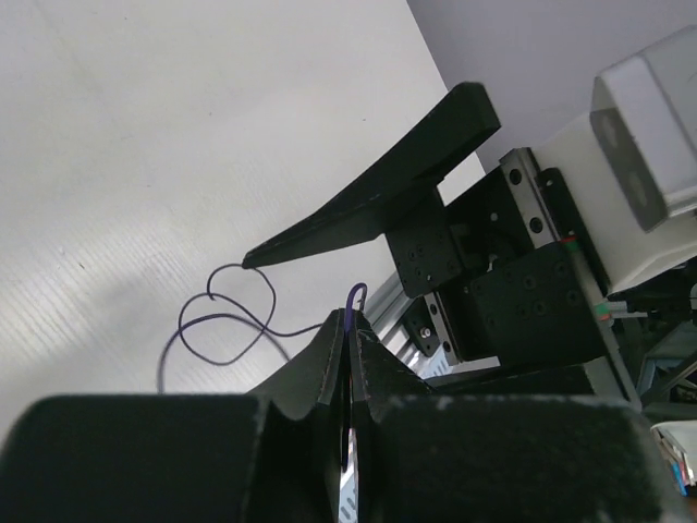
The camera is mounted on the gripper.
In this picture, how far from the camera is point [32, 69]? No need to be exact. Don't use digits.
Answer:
thirty-two centimetres
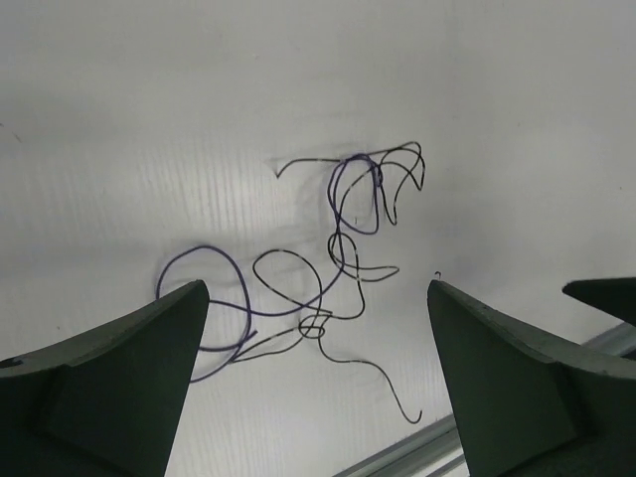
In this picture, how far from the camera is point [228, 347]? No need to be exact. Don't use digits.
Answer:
twenty-five centimetres
